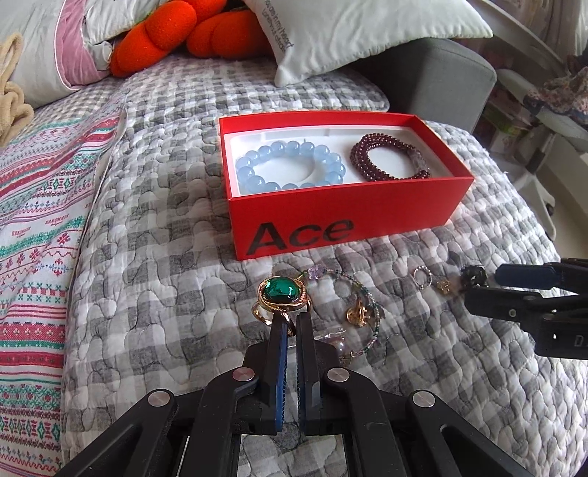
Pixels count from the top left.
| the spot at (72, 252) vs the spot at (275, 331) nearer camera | the spot at (275, 331) |
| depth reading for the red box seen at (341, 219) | 17.3 centimeters |
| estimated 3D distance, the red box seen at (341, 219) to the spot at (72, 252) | 26.1 centimeters |
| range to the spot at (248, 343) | 14.7 centimeters |
